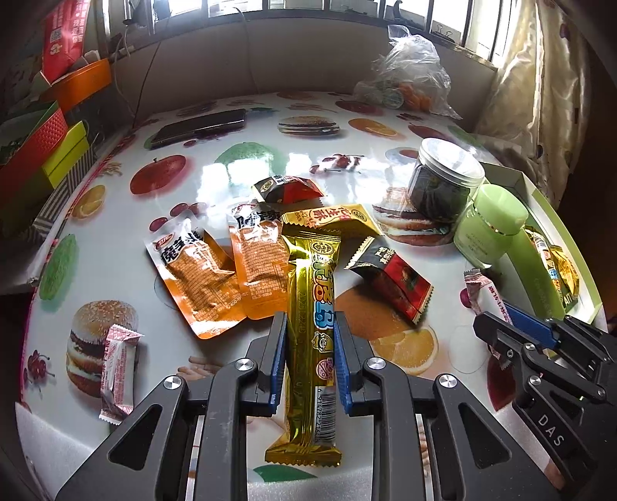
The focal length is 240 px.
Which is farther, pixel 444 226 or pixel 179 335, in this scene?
pixel 444 226

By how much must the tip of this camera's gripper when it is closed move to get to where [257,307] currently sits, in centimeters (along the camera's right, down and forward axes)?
(-3.1, -0.4, 1.7)

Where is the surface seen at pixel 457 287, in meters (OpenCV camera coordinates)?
(0.124, 0.023, 0.166)

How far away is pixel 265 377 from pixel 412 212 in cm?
20.2

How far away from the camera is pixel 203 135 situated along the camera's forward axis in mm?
305

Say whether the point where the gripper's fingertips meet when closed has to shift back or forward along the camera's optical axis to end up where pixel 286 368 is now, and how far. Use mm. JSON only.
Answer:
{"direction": "back", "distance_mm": 29}

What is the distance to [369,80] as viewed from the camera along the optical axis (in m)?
0.390

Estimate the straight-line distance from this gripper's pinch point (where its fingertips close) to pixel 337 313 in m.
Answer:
0.023

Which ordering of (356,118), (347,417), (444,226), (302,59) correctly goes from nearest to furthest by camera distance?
(347,417), (444,226), (356,118), (302,59)

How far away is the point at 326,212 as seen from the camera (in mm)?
180

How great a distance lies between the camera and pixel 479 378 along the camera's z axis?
123 mm

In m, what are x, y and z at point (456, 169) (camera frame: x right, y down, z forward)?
(0.129, -0.077, 0.165)

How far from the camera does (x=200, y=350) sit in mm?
134

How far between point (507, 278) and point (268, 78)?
593 millimetres

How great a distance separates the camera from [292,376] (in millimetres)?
97

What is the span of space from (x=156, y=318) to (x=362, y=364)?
144 mm

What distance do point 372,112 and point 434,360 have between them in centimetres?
43.1

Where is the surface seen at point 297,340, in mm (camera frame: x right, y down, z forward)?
(-4, 36, 101)

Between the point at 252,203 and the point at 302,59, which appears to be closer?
the point at 252,203

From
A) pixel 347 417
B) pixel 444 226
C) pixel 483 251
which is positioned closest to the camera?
pixel 347 417

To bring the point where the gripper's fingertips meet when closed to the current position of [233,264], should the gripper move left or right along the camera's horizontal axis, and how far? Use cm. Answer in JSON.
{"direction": "left", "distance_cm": 5.3}

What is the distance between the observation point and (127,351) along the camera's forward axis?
116mm

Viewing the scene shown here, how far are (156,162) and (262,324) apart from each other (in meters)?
0.277

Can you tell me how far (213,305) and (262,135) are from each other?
255 millimetres

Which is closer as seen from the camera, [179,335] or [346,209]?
[179,335]

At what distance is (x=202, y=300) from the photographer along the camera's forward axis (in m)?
0.148

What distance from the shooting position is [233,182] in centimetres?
23.1
